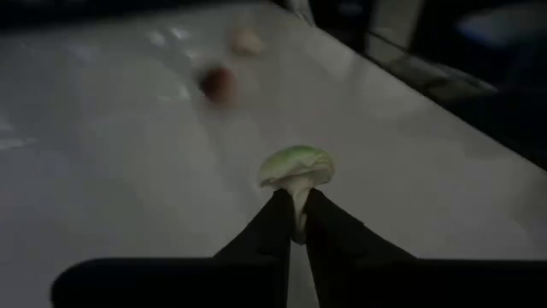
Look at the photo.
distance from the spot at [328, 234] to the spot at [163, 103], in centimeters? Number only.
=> 17.1
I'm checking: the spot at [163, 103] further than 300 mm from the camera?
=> No
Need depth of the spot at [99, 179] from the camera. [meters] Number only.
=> 0.152
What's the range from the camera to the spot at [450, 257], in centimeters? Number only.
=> 12.1
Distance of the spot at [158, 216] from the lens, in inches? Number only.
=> 5.3
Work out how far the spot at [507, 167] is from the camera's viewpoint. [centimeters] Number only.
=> 15.9
